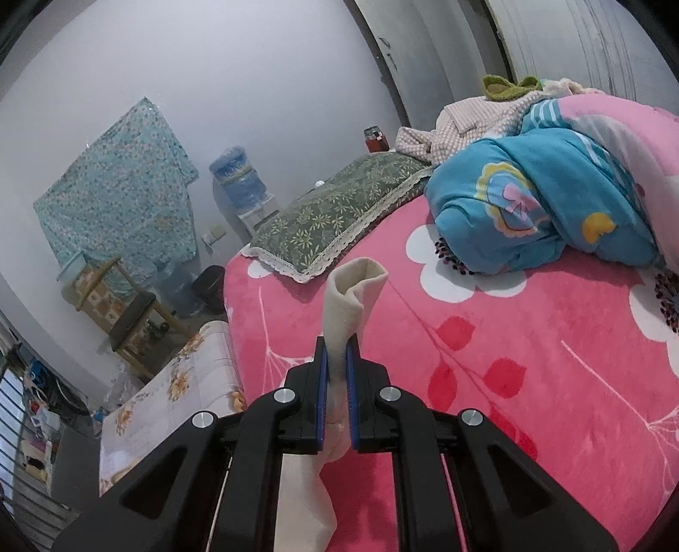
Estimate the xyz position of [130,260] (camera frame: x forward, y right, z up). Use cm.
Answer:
(148.4, -150.2, 11.6)

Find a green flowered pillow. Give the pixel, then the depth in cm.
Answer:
(337, 214), 53.4 cm

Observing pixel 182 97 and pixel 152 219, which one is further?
pixel 152 219

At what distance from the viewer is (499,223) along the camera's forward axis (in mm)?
276

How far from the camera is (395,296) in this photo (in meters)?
0.385

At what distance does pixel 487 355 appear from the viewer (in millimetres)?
257

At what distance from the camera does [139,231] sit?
145.6 centimetres

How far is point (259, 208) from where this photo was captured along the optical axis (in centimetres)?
160.2

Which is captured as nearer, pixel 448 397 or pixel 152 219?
pixel 448 397

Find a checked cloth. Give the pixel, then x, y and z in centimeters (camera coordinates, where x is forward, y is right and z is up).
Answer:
[476, 119], at (49.6, 32.9, 37.5)

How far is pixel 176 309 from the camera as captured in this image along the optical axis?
1.626 meters

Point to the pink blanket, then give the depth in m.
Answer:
(532, 383), 0.207 m

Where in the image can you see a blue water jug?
[238,180]

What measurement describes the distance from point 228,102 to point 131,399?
1.749 m

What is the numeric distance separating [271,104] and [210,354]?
170.6cm

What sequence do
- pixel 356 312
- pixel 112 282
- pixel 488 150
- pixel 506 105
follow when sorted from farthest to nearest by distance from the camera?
pixel 112 282
pixel 506 105
pixel 488 150
pixel 356 312

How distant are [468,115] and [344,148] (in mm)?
1515

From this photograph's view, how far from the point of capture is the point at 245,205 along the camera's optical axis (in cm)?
159.7

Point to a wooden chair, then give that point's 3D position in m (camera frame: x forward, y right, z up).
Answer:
(125,317), at (1.176, -1.254, -0.239)

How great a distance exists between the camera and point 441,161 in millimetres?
543

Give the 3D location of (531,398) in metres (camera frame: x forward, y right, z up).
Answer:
(0.197, 0.195, -0.123)

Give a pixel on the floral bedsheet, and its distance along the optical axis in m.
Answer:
[191,383], 0.461 m

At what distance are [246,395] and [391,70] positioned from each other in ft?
7.307
